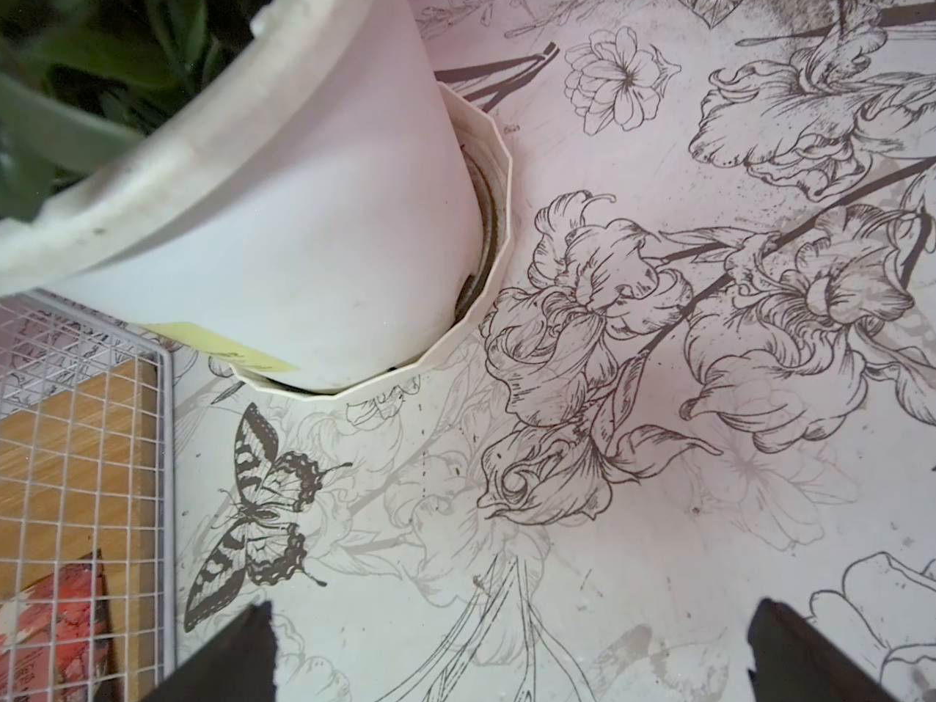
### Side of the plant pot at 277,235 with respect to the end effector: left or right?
Left

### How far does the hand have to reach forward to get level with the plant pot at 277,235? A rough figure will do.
Around 6 centimetres

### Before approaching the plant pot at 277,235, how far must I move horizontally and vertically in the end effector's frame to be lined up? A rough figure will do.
6 centimetres left / 6 centimetres up

